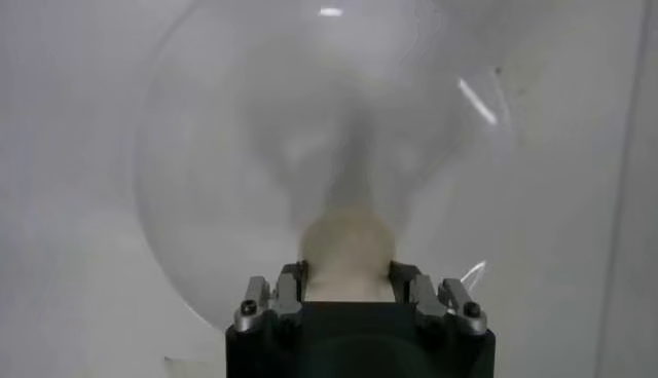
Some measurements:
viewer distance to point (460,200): 29.4 cm
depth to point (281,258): 27.6 cm
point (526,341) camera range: 31.2 cm
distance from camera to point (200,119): 25.4 cm
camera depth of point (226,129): 26.0 cm
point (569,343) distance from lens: 31.9 cm
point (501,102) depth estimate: 28.6 cm
